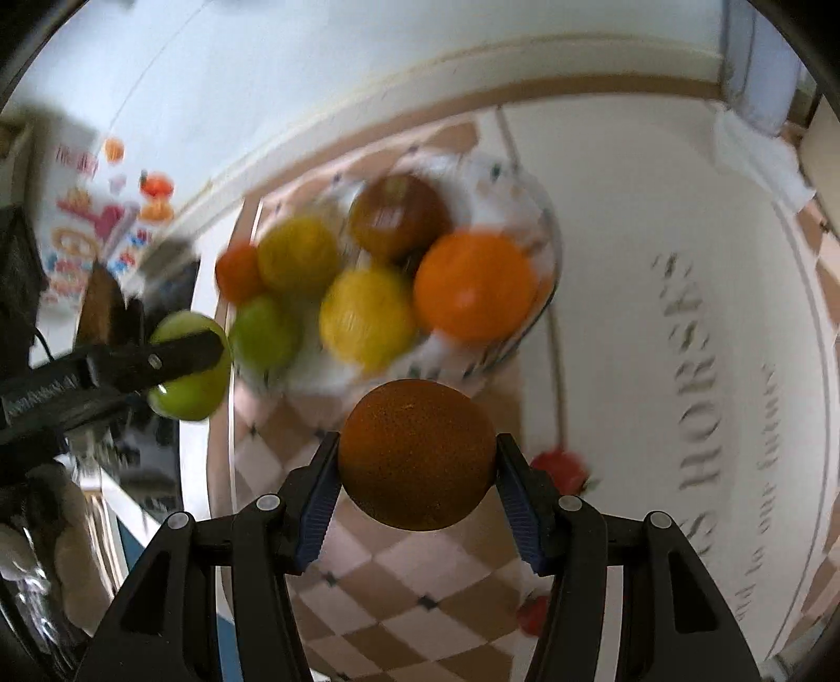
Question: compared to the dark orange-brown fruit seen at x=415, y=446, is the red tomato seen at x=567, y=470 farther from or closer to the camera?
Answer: Farther.

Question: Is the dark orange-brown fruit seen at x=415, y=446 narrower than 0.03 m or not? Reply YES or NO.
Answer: NO.

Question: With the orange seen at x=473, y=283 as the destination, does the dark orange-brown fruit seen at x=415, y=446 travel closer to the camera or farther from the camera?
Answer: Farther.

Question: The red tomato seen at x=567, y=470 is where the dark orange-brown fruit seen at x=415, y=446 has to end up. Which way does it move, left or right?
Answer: Right.

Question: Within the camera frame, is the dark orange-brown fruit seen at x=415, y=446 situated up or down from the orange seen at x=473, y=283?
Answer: Down.

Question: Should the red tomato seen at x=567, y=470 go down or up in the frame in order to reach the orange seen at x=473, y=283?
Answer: Up.

